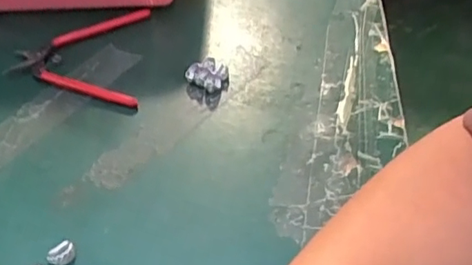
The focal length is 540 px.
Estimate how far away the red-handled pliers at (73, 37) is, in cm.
50.6
